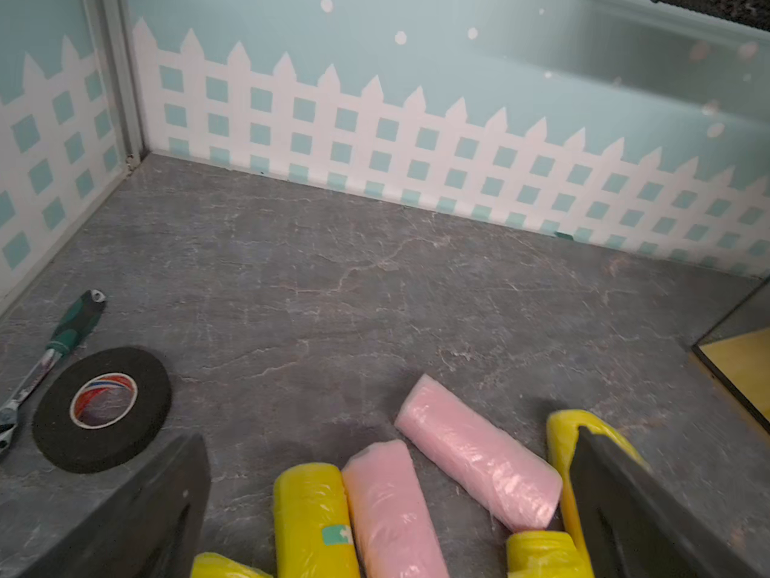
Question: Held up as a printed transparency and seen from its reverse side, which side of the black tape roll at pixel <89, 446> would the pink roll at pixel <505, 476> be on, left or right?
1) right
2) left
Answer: 2

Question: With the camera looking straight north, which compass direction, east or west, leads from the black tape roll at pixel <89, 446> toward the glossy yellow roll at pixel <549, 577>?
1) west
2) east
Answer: 2

